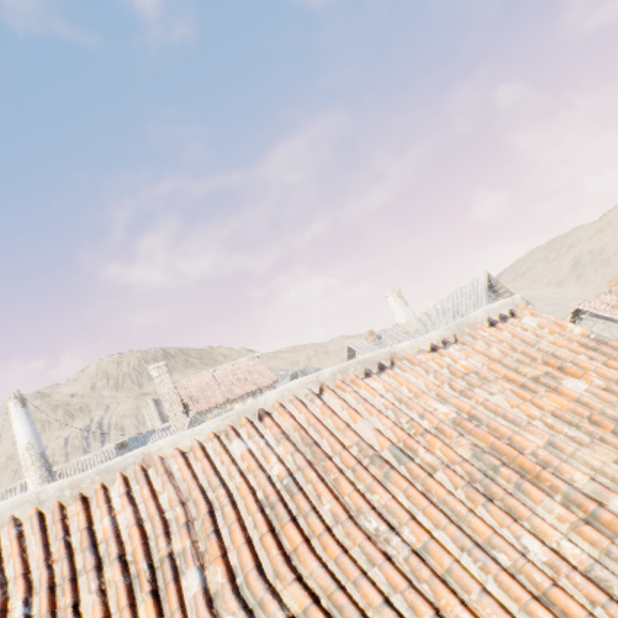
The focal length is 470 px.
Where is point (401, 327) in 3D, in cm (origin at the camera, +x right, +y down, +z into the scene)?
(653, 160, 3462)

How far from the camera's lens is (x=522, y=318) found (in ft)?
19.9

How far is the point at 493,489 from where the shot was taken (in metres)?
3.69

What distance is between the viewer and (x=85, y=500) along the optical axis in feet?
12.4

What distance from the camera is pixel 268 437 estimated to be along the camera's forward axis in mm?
4381

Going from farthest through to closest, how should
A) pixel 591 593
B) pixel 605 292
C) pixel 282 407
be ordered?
pixel 605 292 → pixel 282 407 → pixel 591 593

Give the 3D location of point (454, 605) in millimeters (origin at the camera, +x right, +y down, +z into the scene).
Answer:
(904, 1879, 2866)

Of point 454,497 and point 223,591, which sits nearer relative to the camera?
point 223,591

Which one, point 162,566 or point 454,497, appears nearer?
point 162,566

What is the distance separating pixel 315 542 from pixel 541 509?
5.56 feet

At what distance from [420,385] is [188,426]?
29.0 metres

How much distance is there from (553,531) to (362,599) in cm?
144

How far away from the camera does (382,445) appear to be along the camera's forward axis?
13.7 feet

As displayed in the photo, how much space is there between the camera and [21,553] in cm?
328

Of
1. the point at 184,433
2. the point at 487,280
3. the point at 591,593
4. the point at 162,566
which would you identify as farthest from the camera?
the point at 487,280

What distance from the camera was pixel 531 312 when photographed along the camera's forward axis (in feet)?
20.2

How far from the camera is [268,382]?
3437cm

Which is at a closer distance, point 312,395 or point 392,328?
point 312,395

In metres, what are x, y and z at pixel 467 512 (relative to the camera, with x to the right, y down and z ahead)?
(1.16, 1.53, 3.46)

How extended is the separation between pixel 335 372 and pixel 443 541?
2.17 metres

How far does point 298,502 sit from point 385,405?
57.4 inches

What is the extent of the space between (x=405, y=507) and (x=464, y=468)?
25.7 inches

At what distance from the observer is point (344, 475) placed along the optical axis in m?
3.87
